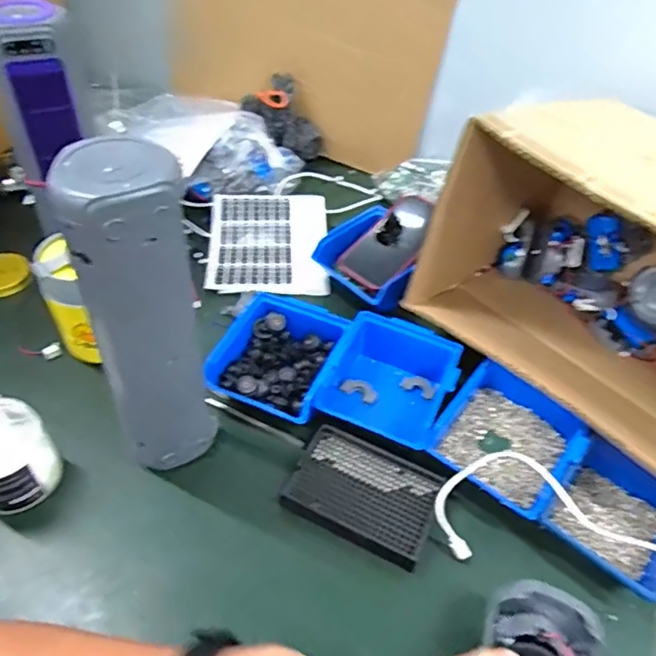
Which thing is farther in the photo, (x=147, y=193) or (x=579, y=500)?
(x=579, y=500)

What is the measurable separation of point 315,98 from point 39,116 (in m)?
0.55

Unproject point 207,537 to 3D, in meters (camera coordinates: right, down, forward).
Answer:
(-0.111, 0.193, 0.528)

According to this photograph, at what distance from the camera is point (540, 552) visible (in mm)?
537

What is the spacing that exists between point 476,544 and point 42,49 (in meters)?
0.61

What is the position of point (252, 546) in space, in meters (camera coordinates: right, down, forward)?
(-0.069, 0.199, 0.522)

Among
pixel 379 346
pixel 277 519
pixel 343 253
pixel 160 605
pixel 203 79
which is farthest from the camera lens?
pixel 203 79

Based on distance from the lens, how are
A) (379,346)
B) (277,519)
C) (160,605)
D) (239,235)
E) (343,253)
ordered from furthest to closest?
(239,235) > (343,253) > (379,346) > (277,519) > (160,605)

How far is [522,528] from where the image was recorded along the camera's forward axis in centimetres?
54.4

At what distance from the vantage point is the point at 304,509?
0.53 m

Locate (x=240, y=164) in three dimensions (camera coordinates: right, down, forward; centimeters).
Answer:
(-13.2, -24.7, 86.2)

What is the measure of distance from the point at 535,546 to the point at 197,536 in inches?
12.44

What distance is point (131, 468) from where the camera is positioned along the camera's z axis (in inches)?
22.36

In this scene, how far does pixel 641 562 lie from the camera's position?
51.5 cm

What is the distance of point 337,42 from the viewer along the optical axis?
971 mm

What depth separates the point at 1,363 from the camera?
2.204ft

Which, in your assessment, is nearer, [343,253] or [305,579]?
[305,579]

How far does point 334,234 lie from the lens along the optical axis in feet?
2.46

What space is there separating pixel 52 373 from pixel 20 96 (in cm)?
30.2

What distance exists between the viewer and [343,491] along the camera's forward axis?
548mm

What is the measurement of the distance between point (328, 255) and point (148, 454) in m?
0.34

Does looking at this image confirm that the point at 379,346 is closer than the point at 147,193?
No

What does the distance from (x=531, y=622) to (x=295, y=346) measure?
35.4cm
